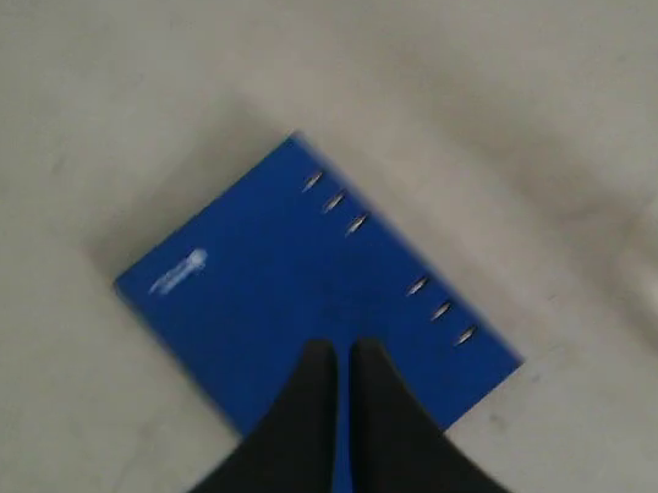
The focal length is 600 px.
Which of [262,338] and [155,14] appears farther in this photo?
[155,14]

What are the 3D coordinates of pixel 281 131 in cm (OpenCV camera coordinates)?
(-3.2, -7.7, 40.4)

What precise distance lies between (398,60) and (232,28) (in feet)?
0.39

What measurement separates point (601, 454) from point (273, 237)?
0.23 metres

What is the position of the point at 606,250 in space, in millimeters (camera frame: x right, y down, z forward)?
(174, 2, 375)

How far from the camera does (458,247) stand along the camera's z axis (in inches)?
14.93

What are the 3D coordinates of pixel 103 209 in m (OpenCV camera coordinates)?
(-0.146, -0.024, 0.397)

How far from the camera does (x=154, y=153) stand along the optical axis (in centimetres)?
40.4

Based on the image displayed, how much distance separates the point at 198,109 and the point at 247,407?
0.20 metres

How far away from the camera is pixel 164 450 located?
0.36 m

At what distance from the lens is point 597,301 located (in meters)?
0.37

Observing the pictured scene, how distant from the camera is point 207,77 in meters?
0.42

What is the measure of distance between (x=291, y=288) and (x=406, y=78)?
166 mm

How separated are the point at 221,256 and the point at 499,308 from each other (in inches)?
6.80

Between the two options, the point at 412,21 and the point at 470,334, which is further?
the point at 412,21

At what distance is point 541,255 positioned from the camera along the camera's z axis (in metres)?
0.38

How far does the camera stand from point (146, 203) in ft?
1.30

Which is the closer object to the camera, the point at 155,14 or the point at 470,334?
the point at 470,334

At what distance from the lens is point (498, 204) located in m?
0.39

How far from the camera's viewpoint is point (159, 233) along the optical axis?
391mm

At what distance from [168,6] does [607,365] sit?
1.238 ft
